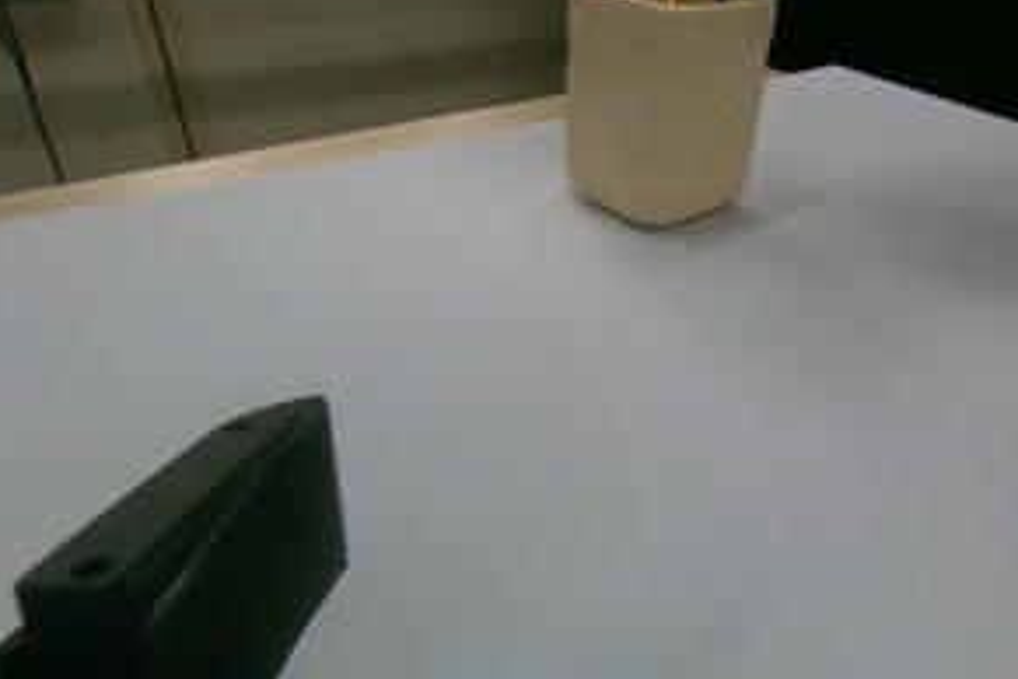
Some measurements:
Looking at the cream square cup at x=662, y=71, how wide is it? Use millimeters. around 98 mm
What depth would a depth sensor at the camera report for the cream square cup at x=662, y=71? Use millimeters. around 346 mm
